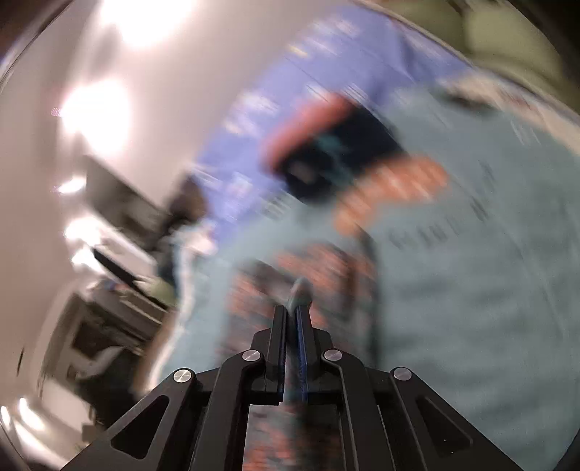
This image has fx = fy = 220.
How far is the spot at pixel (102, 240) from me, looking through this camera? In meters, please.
Depth: 2.580 meters.
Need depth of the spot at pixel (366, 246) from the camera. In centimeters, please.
Looks like 22.4 centimeters.
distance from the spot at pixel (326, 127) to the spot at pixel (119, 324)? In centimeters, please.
It comes to 523.2 centimeters.
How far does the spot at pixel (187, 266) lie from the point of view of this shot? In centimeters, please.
128.5 centimeters from the camera.
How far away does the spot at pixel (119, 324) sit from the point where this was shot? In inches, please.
It's roughly 139.8 inches from the lens.
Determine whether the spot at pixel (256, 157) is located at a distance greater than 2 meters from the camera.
no
